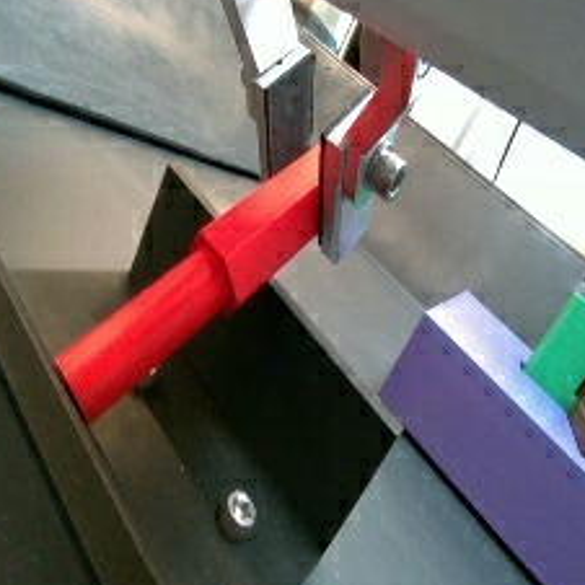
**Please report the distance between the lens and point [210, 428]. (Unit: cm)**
It's 14.2 centimetres away.

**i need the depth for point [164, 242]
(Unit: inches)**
Roughly 6.5 inches.

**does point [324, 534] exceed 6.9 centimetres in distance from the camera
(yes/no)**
Yes.

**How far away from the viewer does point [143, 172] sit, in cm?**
Approximately 29.0 centimetres.

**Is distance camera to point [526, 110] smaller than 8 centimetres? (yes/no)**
Yes.

